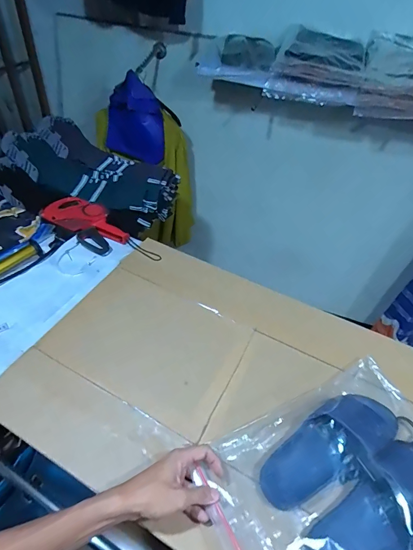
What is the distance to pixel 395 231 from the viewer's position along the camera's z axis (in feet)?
5.407

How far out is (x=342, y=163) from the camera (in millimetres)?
1589

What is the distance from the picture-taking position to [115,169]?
1.133 meters

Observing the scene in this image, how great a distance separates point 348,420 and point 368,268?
1.434m

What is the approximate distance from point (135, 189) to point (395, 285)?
141.0cm

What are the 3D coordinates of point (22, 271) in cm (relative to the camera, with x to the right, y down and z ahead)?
(-42.6, -0.8, 77.9)

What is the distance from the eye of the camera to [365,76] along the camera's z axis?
109.6 centimetres

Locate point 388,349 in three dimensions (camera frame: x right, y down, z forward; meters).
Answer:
(0.367, 0.151, 0.678)

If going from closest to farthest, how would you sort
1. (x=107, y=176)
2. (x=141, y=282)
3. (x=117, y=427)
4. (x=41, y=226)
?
(x=117, y=427) < (x=141, y=282) < (x=41, y=226) < (x=107, y=176)

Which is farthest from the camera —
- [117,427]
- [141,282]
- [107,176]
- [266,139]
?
[266,139]

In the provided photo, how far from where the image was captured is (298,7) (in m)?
1.476

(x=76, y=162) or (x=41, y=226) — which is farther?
(x=76, y=162)

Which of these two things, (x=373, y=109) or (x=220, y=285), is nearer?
(x=220, y=285)

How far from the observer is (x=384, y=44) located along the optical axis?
4.197ft

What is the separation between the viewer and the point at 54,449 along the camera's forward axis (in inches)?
20.44

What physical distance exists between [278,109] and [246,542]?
1.543 meters

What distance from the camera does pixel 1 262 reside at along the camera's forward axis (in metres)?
0.767

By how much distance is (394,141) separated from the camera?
4.749 feet

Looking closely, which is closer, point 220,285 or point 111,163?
point 220,285

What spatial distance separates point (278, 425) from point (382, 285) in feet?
4.813

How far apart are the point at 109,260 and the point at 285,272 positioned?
137.4 cm

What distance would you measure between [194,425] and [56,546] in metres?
0.240

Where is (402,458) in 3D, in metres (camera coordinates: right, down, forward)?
(0.284, 0.267, 0.488)
